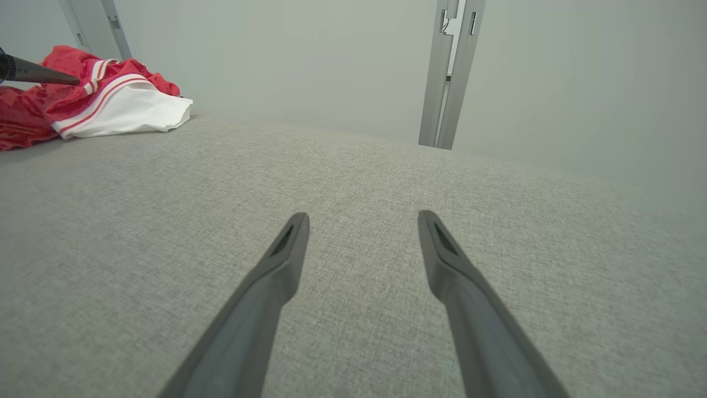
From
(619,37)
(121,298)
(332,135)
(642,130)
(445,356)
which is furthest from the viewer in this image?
(642,130)

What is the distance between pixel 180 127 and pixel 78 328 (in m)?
0.279

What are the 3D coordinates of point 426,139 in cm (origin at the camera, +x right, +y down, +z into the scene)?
(16.2, -12.9, 60.1)

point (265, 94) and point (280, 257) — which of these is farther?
point (265, 94)

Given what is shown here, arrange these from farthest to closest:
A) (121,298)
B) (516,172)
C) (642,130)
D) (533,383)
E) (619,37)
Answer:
(642,130), (619,37), (516,172), (121,298), (533,383)

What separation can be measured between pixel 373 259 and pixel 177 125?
0.324m

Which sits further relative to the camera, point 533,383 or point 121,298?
point 121,298

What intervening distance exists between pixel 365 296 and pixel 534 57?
524 mm

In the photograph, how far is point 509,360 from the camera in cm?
5.5

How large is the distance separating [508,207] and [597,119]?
42.5 cm

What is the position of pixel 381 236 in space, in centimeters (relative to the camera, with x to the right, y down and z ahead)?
(1.7, 2.3, 16.6)

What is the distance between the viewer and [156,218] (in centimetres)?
18.0

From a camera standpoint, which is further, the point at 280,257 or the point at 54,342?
the point at 54,342

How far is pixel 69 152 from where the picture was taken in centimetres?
27.6

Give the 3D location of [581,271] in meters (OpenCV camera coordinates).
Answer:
(0.124, 0.040, 0.145)

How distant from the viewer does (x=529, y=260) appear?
0.496 ft

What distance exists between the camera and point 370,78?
0.582m

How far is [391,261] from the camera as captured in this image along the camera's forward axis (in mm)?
149

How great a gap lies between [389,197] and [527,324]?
112 millimetres

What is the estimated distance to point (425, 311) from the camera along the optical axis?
0.125m

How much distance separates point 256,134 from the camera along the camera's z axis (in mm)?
322

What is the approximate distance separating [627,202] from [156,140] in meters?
0.451

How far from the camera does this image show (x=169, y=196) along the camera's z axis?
0.663ft
